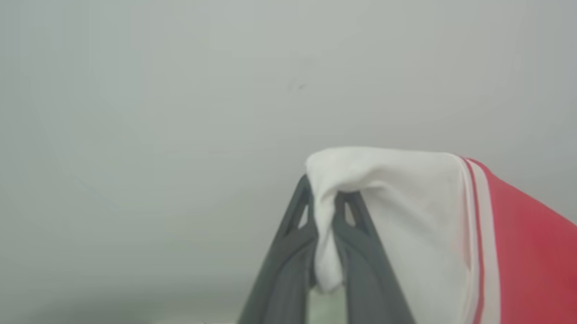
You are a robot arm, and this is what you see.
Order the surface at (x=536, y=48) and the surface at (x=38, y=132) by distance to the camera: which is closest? The surface at (x=536, y=48) is in front.
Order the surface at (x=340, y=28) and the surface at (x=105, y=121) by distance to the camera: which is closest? The surface at (x=340, y=28) is in front.
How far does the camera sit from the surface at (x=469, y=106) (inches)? 16.3 in or so.
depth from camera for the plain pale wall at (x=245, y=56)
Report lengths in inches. Approximately 15.9 in.
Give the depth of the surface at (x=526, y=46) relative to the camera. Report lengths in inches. Approximately 14.9 in.
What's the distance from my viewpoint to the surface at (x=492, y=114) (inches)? About 16.4 in.
